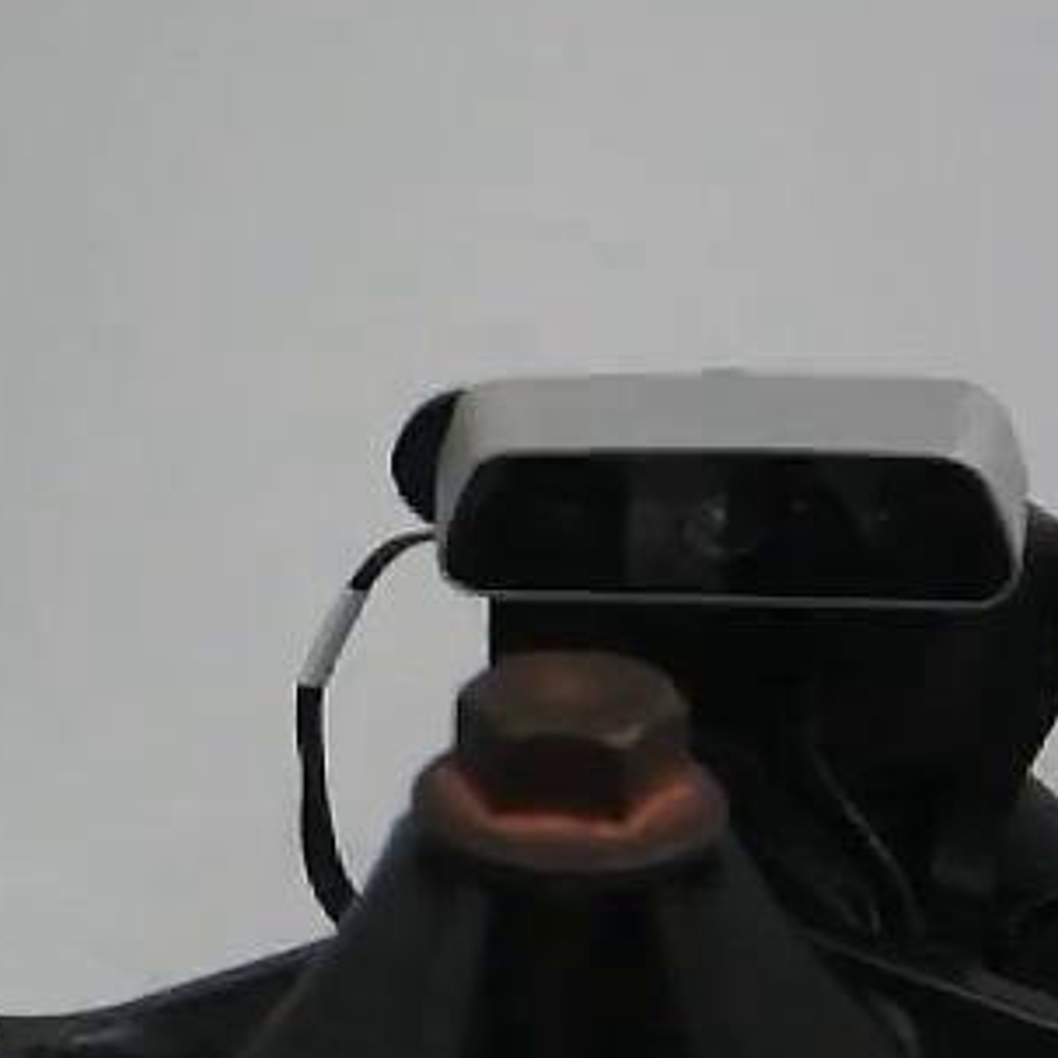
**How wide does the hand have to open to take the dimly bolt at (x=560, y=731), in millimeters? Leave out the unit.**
14

